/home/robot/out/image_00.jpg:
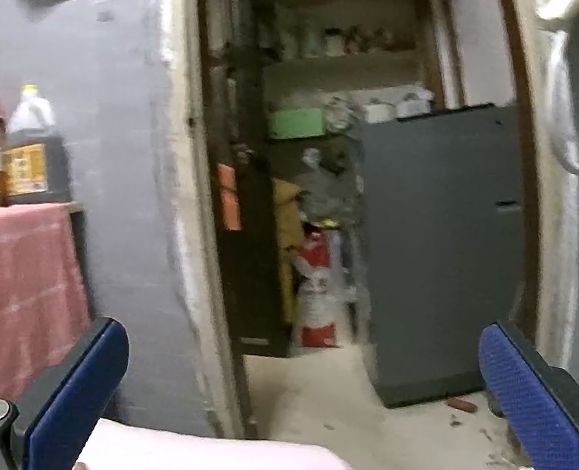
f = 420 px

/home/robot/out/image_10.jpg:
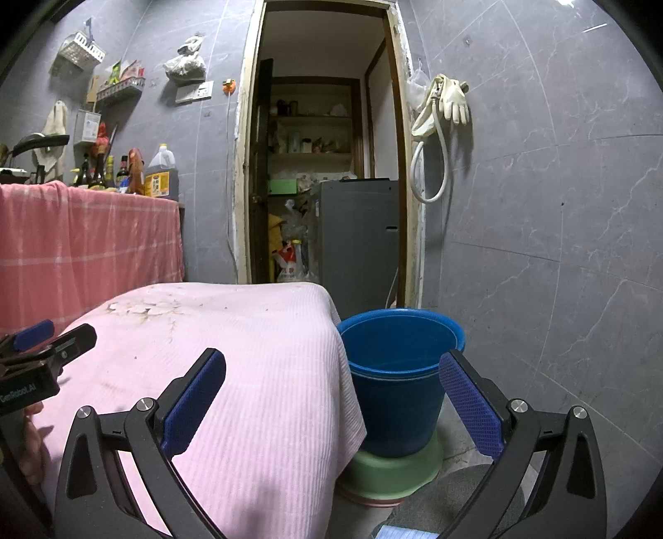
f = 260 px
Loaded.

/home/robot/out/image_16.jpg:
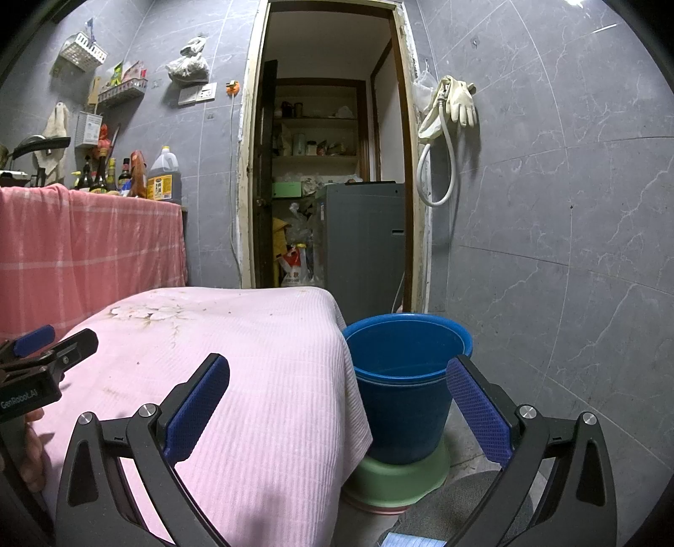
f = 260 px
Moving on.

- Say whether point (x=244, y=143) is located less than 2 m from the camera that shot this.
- Yes.
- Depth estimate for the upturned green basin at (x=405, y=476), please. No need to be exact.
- About 0.4 m.
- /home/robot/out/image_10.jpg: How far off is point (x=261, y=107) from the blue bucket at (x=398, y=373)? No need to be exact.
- About 1.9 m.
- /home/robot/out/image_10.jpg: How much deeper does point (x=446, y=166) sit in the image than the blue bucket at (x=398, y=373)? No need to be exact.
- About 0.5 m.
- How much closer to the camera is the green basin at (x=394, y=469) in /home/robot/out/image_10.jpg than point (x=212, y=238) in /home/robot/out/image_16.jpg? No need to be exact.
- 0.5 m.
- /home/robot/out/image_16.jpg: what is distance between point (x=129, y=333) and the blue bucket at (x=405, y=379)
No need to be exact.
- About 0.4 m.
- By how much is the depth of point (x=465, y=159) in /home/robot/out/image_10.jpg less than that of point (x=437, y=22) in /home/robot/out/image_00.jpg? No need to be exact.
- 0.9 m.
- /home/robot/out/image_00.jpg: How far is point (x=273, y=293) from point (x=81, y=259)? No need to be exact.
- About 0.9 m.
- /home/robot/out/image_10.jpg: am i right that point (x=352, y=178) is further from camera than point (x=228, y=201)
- Yes.
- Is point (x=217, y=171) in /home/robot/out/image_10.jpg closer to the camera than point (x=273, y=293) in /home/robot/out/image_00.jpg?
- Yes.
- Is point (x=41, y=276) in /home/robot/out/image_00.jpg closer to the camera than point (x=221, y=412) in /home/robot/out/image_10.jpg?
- No.
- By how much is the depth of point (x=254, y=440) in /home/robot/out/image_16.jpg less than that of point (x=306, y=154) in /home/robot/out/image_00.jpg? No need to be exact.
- 1.6 m.
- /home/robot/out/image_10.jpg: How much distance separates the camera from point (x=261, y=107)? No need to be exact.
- About 1.6 m.
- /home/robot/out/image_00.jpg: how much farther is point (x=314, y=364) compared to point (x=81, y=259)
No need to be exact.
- About 0.8 m.
